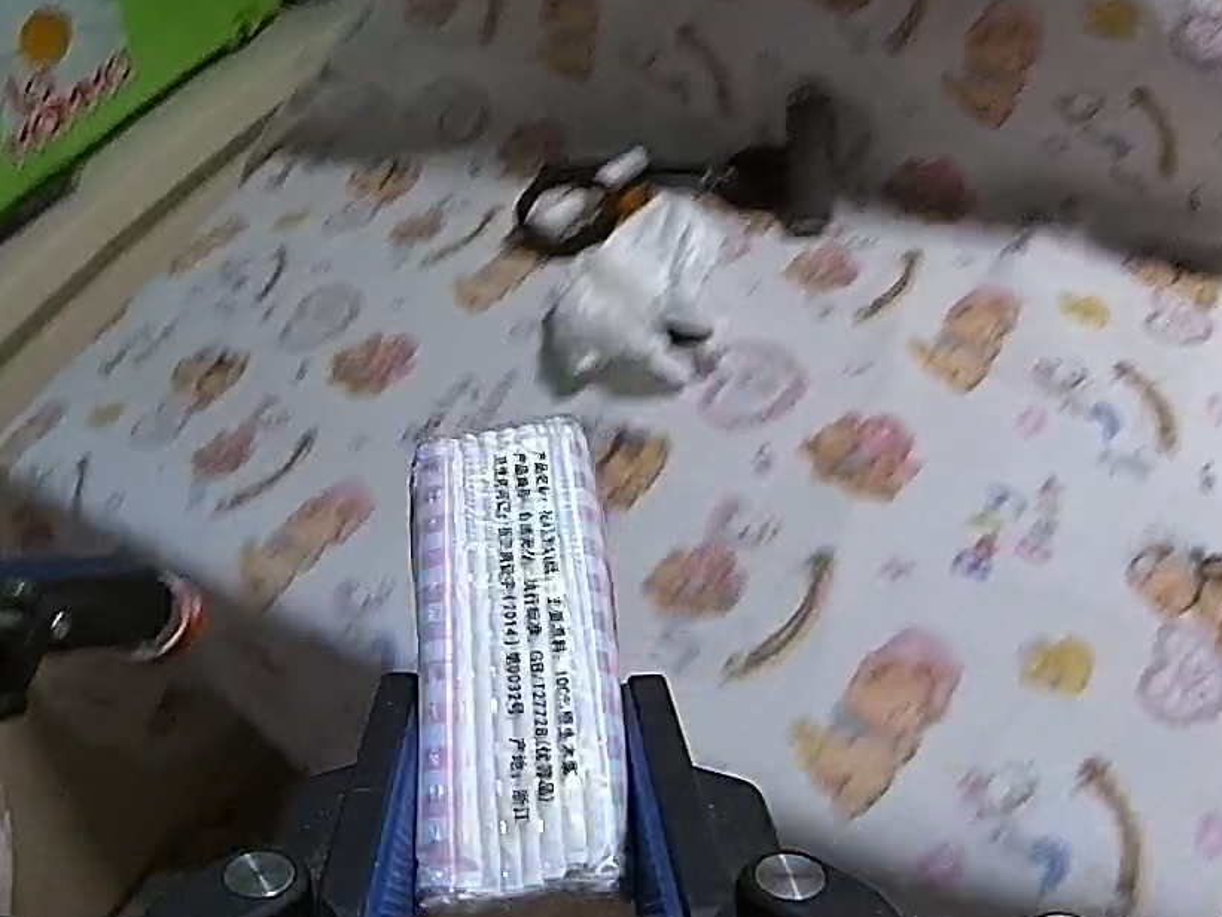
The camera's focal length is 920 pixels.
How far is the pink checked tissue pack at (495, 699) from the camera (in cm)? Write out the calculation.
Actual size ≈ 2.5 cm
Endpoints: (419, 704), (621, 693)
Apparent size = √((621 − 419)² + (704 − 693)²) = 202 px
Distance = focal length × actual size ÷ apparent size = 920 × 2.5 ÷ 202 = 11.4 cm
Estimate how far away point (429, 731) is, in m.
0.11
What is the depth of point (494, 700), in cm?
10.9
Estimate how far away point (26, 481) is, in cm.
32.9
